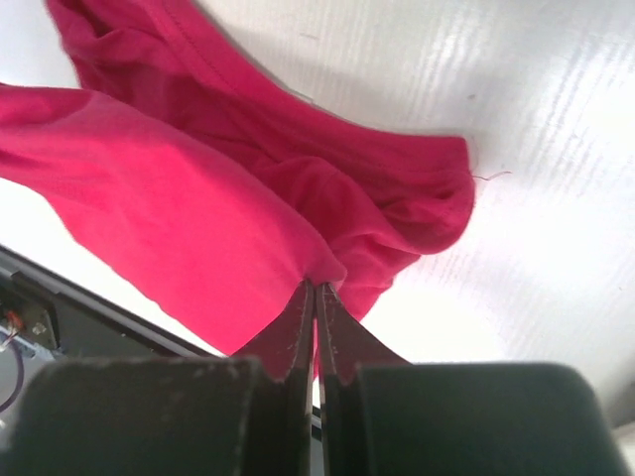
- lens-to-pixel (225,321) distance: 0.235 m
- farther from viewpoint pixel (439,113) vs pixel (63,309): pixel (63,309)
- pixel (405,53) ↔ pixel (459,134) distance: 0.048 m
- lens-to-pixel (405,53) distance: 0.185 m
- measured depth of pixel (424,341): 0.251 m
- Distance (pixel (63,309), pixel (439,113)): 0.424 m
- pixel (9,299) depth from viewpoint: 0.424 m
